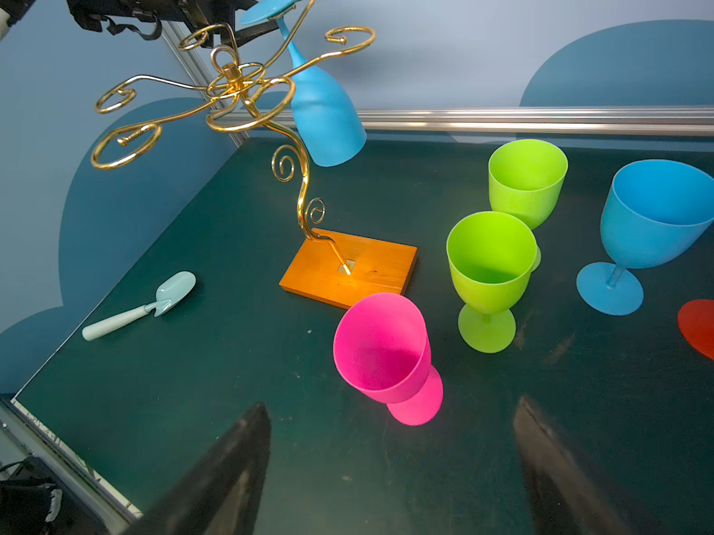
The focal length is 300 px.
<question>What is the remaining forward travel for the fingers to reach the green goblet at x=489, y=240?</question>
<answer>around 0.241 m</answer>
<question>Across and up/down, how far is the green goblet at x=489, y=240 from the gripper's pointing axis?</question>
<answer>0.119 m right and 0.064 m down</answer>
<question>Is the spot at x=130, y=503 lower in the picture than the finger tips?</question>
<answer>yes</answer>
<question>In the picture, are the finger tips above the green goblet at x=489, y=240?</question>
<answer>no</answer>
